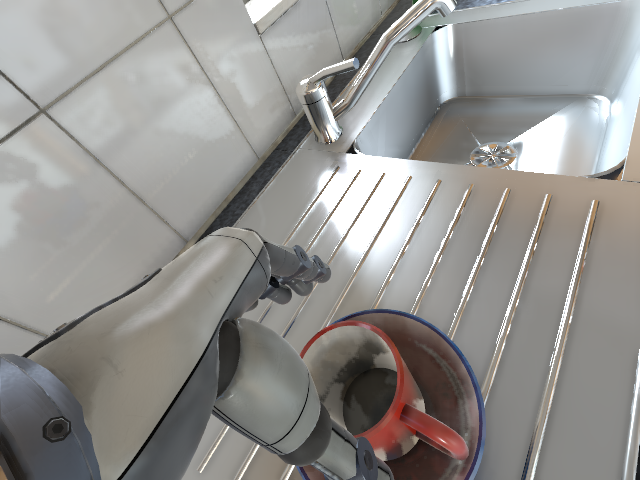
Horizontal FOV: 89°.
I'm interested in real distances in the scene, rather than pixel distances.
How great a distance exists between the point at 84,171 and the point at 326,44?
52.3 cm

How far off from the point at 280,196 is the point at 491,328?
349 mm

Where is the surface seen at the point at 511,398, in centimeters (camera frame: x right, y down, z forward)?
(15.3, 12.6, 25.7)

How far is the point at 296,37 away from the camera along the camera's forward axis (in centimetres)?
60.4

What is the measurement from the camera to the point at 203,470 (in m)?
0.307

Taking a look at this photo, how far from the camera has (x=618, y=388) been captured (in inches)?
9.39

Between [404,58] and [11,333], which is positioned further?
[404,58]

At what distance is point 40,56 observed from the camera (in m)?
0.337

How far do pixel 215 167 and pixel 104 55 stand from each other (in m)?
0.199

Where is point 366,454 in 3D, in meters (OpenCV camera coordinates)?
(0.019, 0.087, 0.130)

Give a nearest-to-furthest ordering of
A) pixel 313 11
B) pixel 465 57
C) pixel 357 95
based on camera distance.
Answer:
pixel 357 95 < pixel 313 11 < pixel 465 57

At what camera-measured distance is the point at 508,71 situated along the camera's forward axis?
26.49 inches

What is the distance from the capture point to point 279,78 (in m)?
0.597

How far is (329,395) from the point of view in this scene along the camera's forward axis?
26.5cm

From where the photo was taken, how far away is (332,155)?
536 mm

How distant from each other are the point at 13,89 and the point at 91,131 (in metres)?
0.074

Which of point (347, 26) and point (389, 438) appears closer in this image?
point (389, 438)

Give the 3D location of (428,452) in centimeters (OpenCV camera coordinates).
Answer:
(8.3, 16.3, 24.8)

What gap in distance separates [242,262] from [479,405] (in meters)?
0.191

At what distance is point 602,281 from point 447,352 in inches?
6.42

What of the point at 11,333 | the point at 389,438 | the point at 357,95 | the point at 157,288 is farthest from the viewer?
the point at 357,95

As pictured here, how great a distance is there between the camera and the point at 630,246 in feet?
0.963
